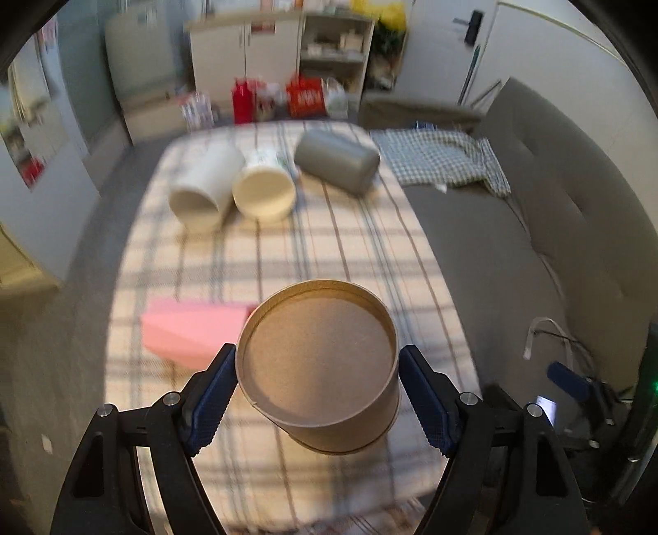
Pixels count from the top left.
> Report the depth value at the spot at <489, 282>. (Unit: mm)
It's about 533 mm away.
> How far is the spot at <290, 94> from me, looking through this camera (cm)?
Roughly 129.1 cm.
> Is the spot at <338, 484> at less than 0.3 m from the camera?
yes
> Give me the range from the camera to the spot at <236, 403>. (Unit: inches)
About 7.7 in from the camera.
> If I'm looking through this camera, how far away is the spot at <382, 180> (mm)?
The spot at <382, 180> sits about 356 mm away.
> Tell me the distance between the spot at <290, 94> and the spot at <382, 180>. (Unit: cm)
Estimated: 143.4 cm.
